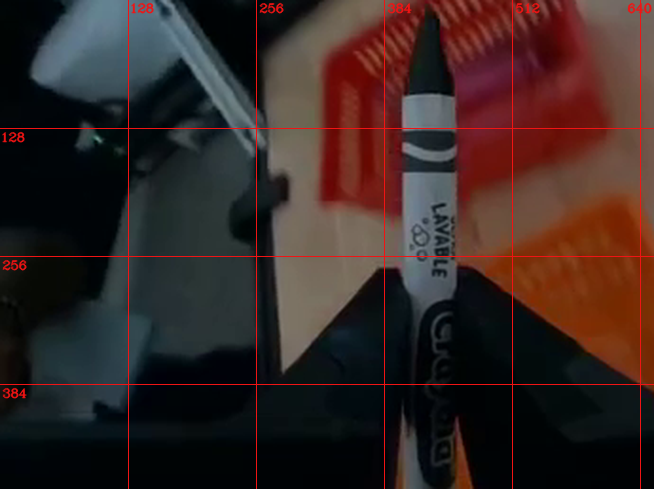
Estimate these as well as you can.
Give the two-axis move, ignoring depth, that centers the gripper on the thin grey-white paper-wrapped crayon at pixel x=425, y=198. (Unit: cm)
left by 0.2 / up by 2.2

